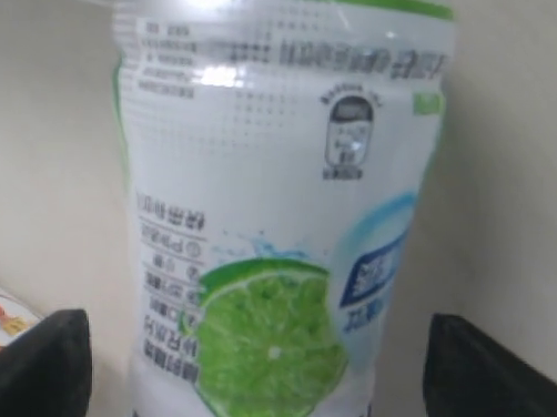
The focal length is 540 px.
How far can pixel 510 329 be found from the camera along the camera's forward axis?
6.04 inches

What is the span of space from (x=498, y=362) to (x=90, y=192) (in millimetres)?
132

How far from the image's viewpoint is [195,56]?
0.088m

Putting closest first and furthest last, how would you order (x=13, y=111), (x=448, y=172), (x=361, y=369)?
1. (x=361, y=369)
2. (x=448, y=172)
3. (x=13, y=111)

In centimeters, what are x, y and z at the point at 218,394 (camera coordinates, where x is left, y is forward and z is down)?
(1.2, 10.5, 3.6)

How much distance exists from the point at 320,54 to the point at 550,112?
0.083 m

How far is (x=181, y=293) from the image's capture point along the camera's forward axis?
0.336ft

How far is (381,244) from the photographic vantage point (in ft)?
0.337

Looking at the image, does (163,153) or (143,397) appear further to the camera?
(143,397)

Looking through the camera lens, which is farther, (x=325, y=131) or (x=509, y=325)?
(x=509, y=325)

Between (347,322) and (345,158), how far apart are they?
0.109 ft

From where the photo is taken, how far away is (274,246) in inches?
3.72

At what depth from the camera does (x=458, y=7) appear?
0.141m

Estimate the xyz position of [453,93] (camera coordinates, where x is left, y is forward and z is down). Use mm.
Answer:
(-45, 145, -30)

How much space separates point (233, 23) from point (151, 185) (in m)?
0.033

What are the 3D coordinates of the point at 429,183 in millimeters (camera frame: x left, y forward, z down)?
(-41, 151, -7)

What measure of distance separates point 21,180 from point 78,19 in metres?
0.057

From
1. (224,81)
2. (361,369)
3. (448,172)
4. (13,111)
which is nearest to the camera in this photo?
(224,81)

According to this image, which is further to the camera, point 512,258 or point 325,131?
point 512,258

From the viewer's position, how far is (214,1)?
0.086 m

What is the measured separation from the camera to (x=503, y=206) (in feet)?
0.484

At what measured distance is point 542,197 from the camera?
14.5 centimetres
